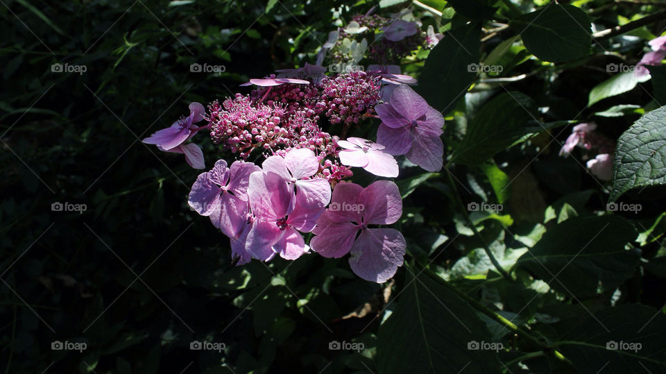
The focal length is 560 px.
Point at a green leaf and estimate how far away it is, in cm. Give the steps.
Location: (584, 255)
Opposite edges: (519, 265), (635, 251)
Size in pixels = √((635 - 519)² + (265 - 251)²) = 117 px
True size ≈ 7.0 cm
Depth = focal length · true size / size in pixels = 560 · 7.0 / 117 = 33.5 cm
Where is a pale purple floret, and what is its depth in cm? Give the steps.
Location: (356, 220)
Opposite edges: (352, 183), (377, 282)
Size in pixels = √((377 - 352)² + (282 - 183)²) = 102 px
True size ≈ 4.1 cm
Depth = focal length · true size / size in pixels = 560 · 4.1 / 102 = 22.5 cm
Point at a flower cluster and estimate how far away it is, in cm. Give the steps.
Location: (316, 152)
Opposite edges: (216, 227), (439, 37)
Size in pixels = √((439 - 216)² + (227 - 37)²) = 293 px
True size ≈ 12.2 cm
Depth = focal length · true size / size in pixels = 560 · 12.2 / 293 = 23.3 cm
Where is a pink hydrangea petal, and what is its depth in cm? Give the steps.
Location: (377, 254)
Opposite edges: (356, 274), (399, 233)
Size in pixels = √((399 - 356)² + (274 - 233)²) = 59 px
True size ≈ 2.4 cm
Depth = focal length · true size / size in pixels = 560 · 2.4 / 59 = 22.8 cm
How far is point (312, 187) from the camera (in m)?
0.211
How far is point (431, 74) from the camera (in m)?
0.271
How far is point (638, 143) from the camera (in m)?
0.229
